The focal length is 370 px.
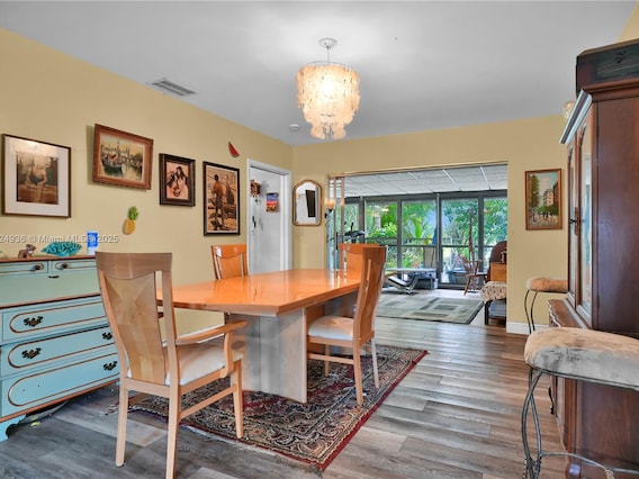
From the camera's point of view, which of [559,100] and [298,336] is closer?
[298,336]

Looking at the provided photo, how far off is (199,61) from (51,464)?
273cm

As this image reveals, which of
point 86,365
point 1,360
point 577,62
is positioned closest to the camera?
point 577,62

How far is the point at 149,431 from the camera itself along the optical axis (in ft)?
6.86

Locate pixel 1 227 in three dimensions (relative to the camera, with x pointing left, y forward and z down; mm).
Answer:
(2033, 2478, -76)

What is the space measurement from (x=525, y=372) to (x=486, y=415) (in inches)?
36.9

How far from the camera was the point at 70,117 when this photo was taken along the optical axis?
2894 mm

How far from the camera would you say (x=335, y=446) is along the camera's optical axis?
189cm

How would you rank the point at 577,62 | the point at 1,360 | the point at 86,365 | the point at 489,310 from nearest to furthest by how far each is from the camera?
the point at 577,62 → the point at 1,360 → the point at 86,365 → the point at 489,310

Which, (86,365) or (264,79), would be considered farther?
(264,79)

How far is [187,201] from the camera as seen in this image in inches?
154

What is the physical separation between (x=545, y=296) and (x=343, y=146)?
125 inches

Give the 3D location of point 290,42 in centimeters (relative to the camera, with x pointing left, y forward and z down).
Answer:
(20, 262, -138)

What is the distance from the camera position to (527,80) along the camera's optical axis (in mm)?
3210

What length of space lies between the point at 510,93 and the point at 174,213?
3.47 meters

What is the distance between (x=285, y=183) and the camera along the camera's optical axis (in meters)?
5.58

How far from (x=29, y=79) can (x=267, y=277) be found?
2.15 m

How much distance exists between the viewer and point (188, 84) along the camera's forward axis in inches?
135

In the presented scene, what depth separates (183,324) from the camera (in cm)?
379

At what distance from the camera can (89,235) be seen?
2.88 meters

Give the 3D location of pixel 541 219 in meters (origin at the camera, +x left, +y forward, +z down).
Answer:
(-2.53, 4.16, -0.22)

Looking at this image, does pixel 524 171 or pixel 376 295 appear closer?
pixel 376 295

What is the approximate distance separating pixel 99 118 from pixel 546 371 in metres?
3.46
